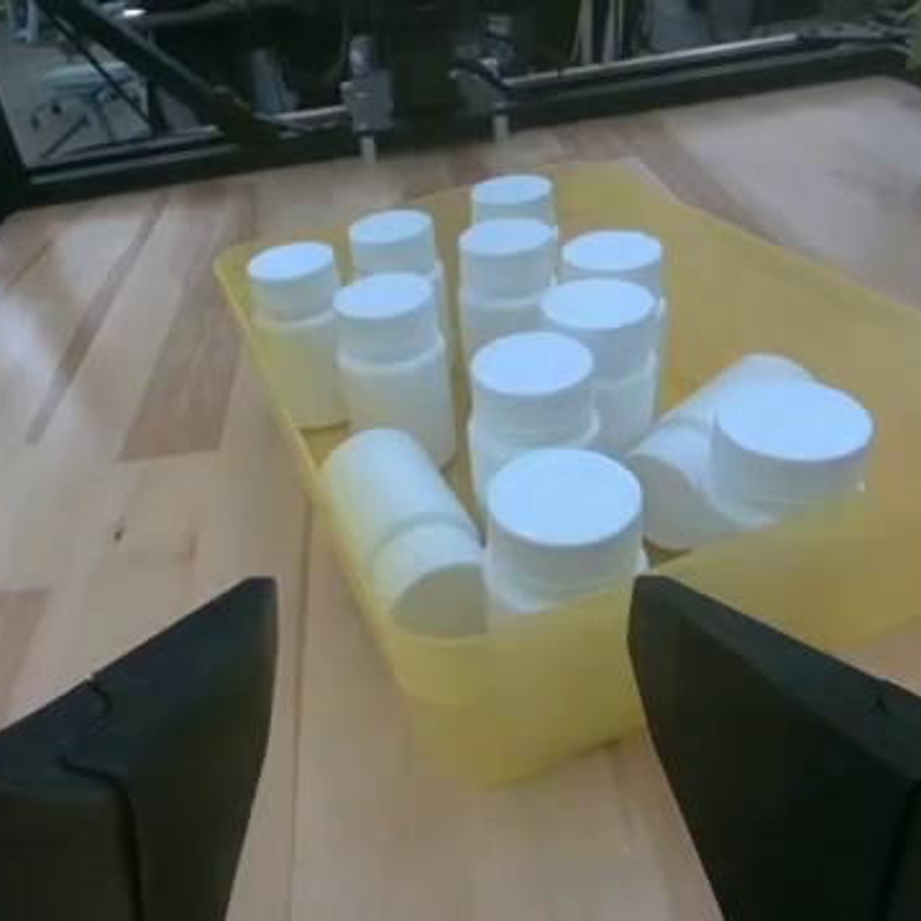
Q: If the camera rolled a full turn around its lens axis, which side of the image would the cap at 290,269 be on, left or right?
A: left
Q: Which half of the photo would you search to find the cap at 290,269, right or left?
A: left
